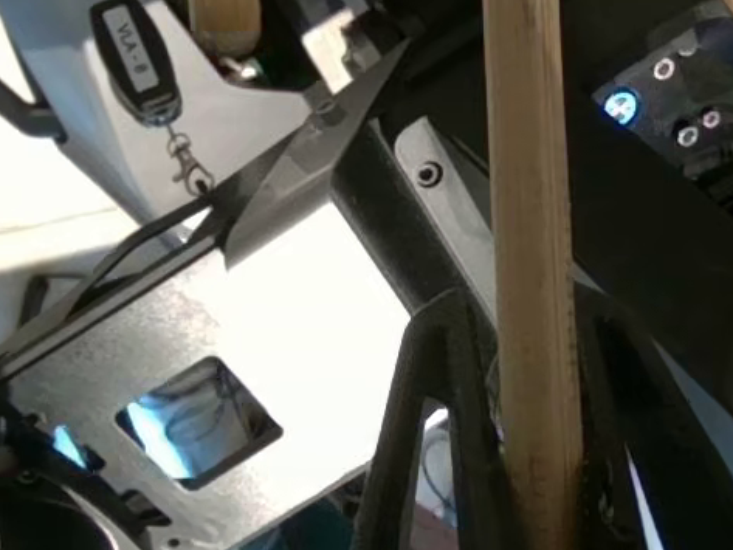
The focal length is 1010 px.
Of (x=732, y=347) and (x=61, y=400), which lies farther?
(x=61, y=400)

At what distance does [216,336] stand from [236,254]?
0.042 m

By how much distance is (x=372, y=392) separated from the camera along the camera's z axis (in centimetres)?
46.2

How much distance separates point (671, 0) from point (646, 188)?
0.120 metres

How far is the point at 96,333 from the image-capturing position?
424mm

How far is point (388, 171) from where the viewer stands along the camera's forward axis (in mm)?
427

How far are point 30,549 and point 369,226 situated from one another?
192 mm

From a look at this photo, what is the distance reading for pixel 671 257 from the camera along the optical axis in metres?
0.287

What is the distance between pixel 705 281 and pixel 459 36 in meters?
0.193

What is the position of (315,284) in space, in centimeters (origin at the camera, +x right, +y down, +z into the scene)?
(-2.1, 0.5, 42.8)

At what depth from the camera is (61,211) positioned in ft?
3.776

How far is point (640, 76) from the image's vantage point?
415 millimetres

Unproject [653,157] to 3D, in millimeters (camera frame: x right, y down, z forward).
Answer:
(92, -37, 319)

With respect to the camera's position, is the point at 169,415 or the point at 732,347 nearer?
the point at 732,347

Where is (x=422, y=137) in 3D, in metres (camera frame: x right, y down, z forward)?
(0.023, -0.055, 0.415)

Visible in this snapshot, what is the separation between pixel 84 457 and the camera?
45.0 cm

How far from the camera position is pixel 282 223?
413 mm

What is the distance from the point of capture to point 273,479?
48.4 centimetres

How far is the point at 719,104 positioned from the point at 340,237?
0.625ft

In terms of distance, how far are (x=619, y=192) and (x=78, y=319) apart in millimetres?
229
